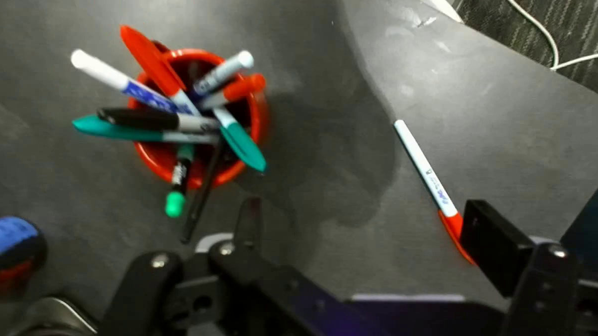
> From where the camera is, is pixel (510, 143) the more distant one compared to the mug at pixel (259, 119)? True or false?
True.
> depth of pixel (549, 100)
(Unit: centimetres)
29.6 cm.
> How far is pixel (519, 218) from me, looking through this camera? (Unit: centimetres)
31.5 cm.
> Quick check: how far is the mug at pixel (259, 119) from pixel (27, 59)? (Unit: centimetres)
24.9 cm.
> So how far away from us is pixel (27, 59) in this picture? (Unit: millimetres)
335 mm.
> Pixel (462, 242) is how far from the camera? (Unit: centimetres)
16.2 cm.
